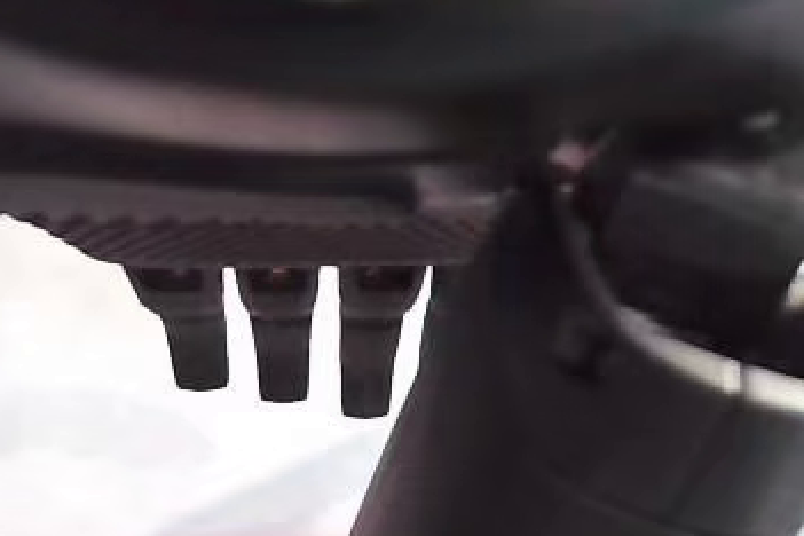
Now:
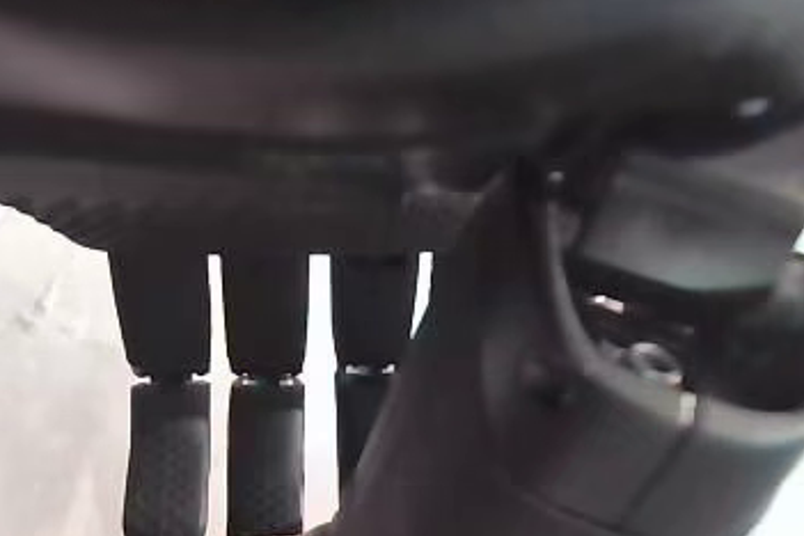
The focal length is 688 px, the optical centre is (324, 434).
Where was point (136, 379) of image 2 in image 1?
moved
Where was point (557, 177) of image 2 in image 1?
on the gripper
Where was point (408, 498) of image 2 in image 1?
moved
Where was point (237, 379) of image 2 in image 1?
moved
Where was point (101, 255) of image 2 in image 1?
moved
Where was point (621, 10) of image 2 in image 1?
on the gripper
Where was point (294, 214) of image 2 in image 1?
on the gripper
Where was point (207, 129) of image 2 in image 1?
on the gripper
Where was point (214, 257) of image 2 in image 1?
on the gripper
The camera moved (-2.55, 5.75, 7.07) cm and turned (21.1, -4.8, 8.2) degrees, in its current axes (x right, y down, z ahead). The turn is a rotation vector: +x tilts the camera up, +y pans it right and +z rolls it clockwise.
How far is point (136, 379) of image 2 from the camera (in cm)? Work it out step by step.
In image 1: it moved, so can't triangulate
Depth ≈ 5.3 cm
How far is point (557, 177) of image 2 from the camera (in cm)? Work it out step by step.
In image 1: it moves with the camera, so can't triangulate
Depth ≈ 6.1 cm
